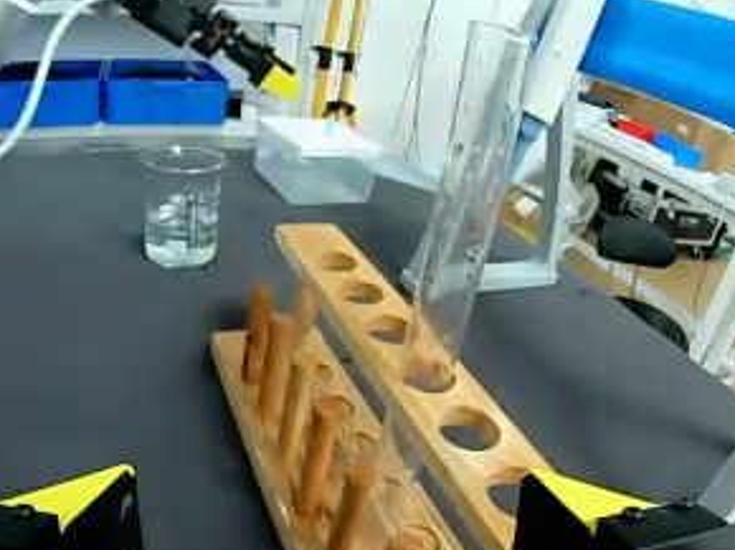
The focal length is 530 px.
deeper object, the spot at pixel (191, 264) vs the spot at pixel (176, 546) = The spot at pixel (191, 264).
the spot at pixel (601, 160) vs the spot at pixel (330, 310) depth delta = 290.2 cm.
estimated depth of the spot at pixel (239, 138) = 194.0 cm.
the spot at pixel (46, 272) depth from viewpoint = 35.6 cm.
the spot at pixel (191, 264)–the spot at pixel (239, 138) distance = 165.7 cm.
range to the spot at pixel (505, 11) = 266.1 cm.
